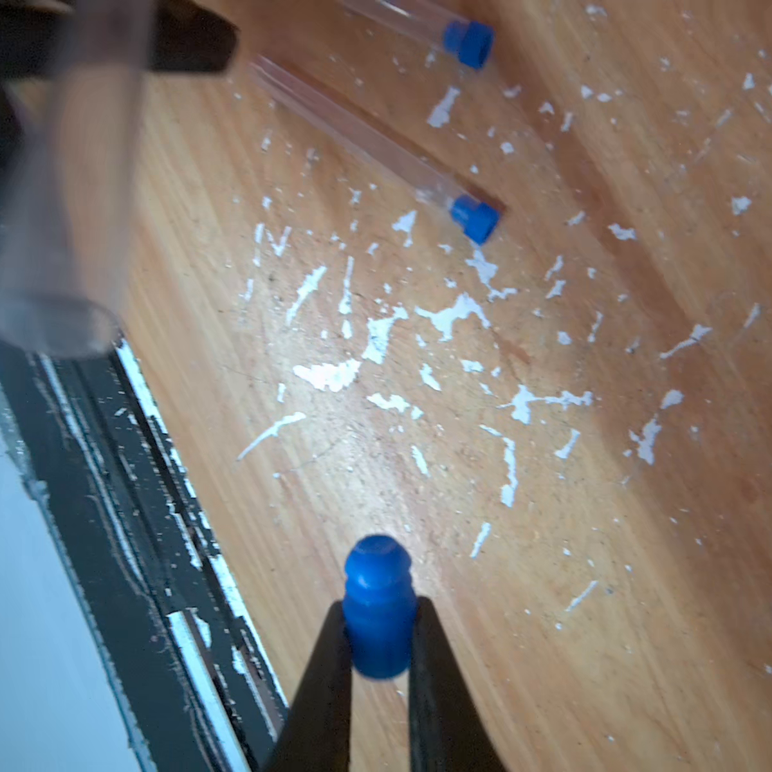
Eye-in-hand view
- Please work out how wide the blue stopper at x=377, y=606 is. (in mm) Leave out the unit.
= 15
- Camera distance of the blue stopper at x=377, y=606? (in mm) Leave out the unit.
= 84
